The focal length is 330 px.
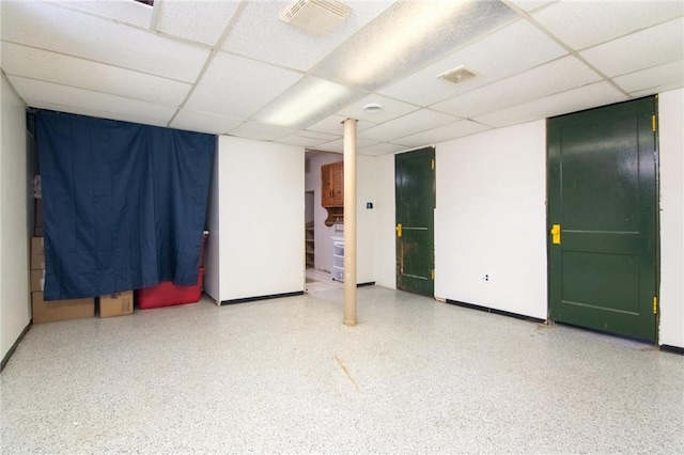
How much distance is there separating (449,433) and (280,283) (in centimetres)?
380

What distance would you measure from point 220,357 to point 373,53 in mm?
2863

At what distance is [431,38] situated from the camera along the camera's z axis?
7.32 ft

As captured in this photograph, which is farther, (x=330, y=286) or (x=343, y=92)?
(x=330, y=286)

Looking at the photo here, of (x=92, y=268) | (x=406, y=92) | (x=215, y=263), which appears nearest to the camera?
(x=406, y=92)

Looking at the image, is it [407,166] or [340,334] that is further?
[407,166]

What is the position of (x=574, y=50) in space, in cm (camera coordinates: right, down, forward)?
(167, -127, 237)

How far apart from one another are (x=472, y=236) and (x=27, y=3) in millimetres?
4869

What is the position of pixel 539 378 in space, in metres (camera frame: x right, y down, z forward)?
(1.55, 1.19, 2.58)

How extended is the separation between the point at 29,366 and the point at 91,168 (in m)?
2.31

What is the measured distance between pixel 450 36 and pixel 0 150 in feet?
12.1

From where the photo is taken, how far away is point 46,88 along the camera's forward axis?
3047 mm

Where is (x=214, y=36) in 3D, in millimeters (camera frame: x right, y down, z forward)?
(-859, -1283, 2215)

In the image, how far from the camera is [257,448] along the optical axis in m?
1.80

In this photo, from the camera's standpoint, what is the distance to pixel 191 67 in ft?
8.71

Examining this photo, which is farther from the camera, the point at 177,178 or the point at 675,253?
the point at 177,178

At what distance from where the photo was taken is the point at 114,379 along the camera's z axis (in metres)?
2.56

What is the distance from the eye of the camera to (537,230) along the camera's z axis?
4.05 metres

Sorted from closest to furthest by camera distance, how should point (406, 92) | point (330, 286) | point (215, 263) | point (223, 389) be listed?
point (223, 389)
point (406, 92)
point (215, 263)
point (330, 286)

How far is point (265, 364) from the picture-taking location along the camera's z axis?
285 centimetres

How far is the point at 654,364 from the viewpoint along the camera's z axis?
9.32 feet

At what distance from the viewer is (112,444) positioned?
1817 mm

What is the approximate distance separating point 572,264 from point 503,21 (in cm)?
294
